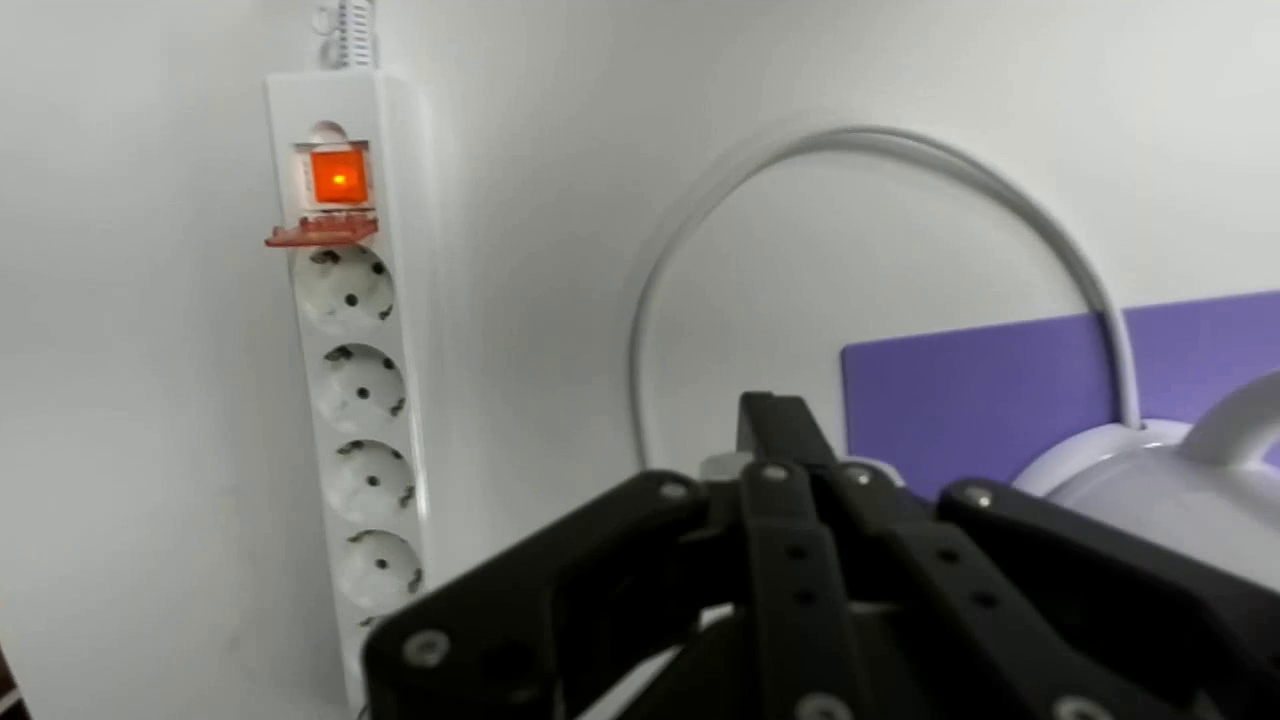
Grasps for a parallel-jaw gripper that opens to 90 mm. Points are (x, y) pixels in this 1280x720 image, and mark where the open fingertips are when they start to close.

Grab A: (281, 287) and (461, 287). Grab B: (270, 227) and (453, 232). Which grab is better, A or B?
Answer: A

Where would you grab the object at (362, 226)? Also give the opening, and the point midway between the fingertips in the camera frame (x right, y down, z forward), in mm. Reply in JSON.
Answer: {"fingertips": [[299, 368], [477, 341]], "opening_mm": 84, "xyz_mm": [-116, -3, 332]}

